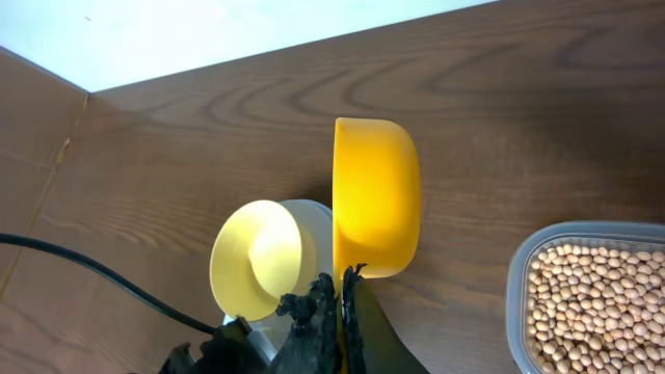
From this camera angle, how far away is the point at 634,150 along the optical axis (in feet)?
0.921

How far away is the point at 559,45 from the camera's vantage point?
13.40 inches

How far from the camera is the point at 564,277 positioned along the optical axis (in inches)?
9.18

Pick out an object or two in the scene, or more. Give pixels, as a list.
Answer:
- bright yellow scoop [376, 197]
- clear rectangular tub [520, 272]

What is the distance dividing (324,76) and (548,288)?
0.374 metres

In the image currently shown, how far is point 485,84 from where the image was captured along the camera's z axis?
36.4cm

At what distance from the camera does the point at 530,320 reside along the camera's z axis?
0.228 metres

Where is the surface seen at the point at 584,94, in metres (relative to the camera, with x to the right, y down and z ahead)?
(0.240, -0.086, 0.314)

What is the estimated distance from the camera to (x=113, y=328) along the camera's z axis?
0.531 metres

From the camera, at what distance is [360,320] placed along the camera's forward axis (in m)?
0.068

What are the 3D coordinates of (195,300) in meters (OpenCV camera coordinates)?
(-0.185, 0.160, 0.465)

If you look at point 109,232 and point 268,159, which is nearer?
point 268,159

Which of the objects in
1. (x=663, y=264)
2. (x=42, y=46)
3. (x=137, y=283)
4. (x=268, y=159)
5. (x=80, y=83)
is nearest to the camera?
(x=663, y=264)

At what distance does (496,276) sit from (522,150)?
0.124 m

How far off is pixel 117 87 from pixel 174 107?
0.921ft

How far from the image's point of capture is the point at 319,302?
83 mm

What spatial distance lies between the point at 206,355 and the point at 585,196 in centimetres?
33.1
